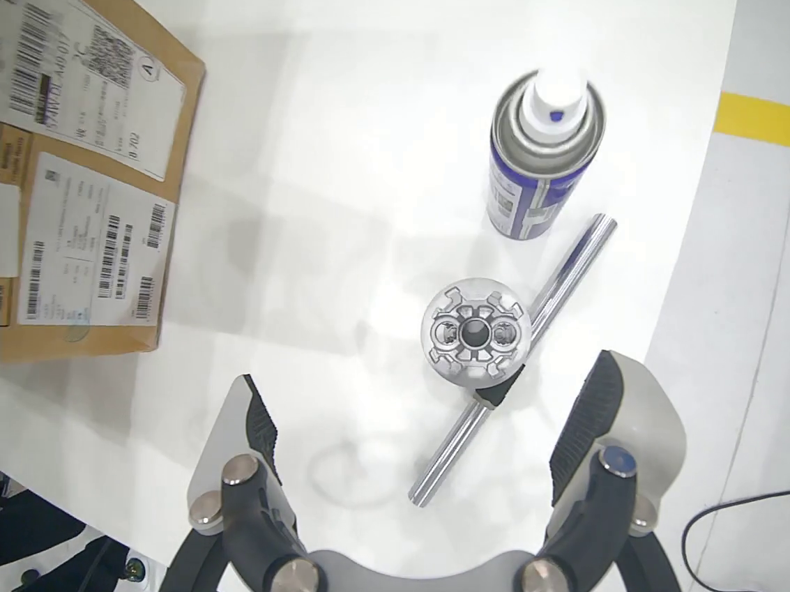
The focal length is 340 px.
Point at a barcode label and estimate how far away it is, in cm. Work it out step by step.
Location: (109, 249)
Edge pixels: (103, 298), (114, 215)
Apparent span = √((114 - 103)² + (298 - 215)²) = 84 px
Physical span ≈ 5.8 cm
Depth = focal length × physical span / apparent span = 340 × 5.8 / 84 = 23.5 cm
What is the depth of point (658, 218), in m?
0.21
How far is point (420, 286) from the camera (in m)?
0.24
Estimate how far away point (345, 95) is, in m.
0.24
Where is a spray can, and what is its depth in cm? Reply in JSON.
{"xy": [547, 130], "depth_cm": 12.0}
